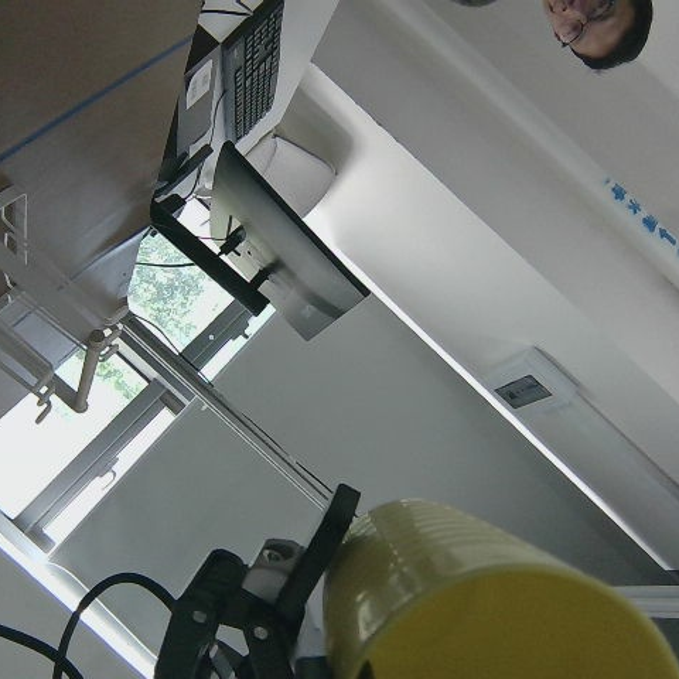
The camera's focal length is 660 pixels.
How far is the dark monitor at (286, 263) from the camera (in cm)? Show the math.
Actual size ≈ 31.2 cm
Edge pixels: (213, 184), (337, 317)
Size in pixels = √((337 − 213)² + (317 − 184)²) = 182 px
Distance = focal length × actual size ÷ size in pixels = 660 × 31.2 ÷ 182 = 113.1 cm
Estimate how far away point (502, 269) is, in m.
2.363
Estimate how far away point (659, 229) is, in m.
2.282
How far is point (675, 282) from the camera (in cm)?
233.1
